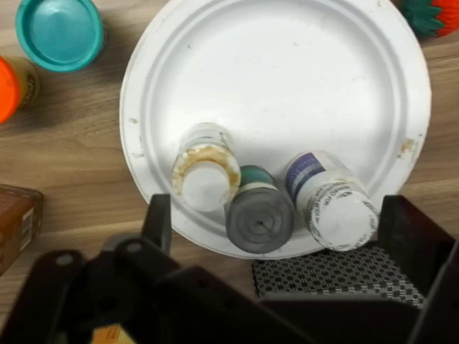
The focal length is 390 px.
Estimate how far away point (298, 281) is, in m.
0.284
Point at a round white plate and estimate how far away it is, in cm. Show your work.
Pixel: (278, 55)
Opposite edges: (124, 78), (429, 85)
Span in pixels = √((429 − 124)² + (85 − 78)²) = 305 px
Real span ≈ 21.0 cm
Depth = focal length × real span ÷ span in pixels = 390 × 21.0 ÷ 305 = 26.9 cm
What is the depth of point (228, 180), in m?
0.214
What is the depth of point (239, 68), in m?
0.287
